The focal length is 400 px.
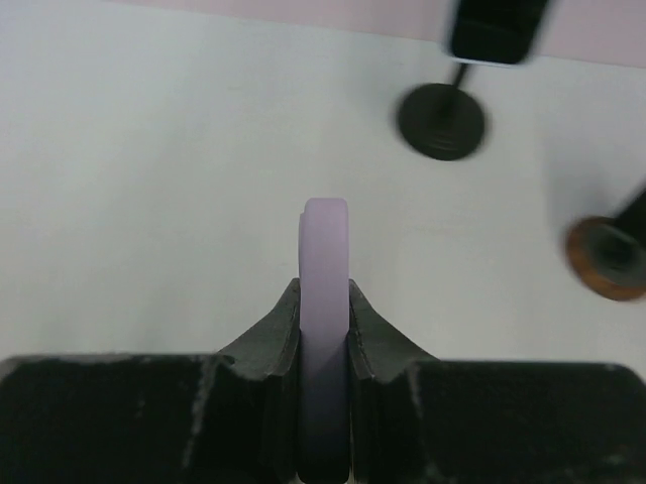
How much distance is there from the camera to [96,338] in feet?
1.06

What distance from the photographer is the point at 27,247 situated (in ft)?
1.17

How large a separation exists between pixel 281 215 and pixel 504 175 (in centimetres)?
24.9

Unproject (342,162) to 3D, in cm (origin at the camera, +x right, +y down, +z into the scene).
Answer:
(1.6, -8.9, 42.8)

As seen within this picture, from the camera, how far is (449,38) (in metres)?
0.32

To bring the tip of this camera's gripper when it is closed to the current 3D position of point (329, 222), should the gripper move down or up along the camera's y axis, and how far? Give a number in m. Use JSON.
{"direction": "up", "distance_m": 0.023}

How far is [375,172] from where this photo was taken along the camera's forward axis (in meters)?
0.42

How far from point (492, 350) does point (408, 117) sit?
26.6 cm

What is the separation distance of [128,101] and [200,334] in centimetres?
29.7

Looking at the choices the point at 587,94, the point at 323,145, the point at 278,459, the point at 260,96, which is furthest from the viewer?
the point at 587,94

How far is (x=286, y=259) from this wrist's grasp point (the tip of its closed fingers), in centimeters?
22.2

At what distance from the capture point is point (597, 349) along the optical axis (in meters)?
0.34

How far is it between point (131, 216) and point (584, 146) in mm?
510

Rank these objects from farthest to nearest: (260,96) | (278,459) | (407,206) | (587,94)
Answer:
(587,94) > (260,96) > (407,206) > (278,459)

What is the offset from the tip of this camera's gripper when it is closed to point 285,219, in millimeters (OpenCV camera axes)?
(-40, -42, 240)

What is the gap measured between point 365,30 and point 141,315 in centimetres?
46.0

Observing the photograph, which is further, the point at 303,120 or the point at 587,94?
the point at 587,94

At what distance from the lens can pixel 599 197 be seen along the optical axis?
0.43 m

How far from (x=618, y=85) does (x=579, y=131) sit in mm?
121

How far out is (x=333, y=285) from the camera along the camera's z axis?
96 millimetres

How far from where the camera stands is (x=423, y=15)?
0.51 metres

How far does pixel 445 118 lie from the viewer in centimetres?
44.7

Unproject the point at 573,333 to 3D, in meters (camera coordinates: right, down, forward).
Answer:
(0.221, 0.079, 0.350)

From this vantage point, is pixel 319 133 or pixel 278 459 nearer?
pixel 278 459

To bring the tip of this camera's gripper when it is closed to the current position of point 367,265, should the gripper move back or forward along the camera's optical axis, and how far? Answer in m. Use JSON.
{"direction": "forward", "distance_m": 0.221}

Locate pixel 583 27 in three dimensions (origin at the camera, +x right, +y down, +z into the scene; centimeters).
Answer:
(33.4, -28.3, 50.9)
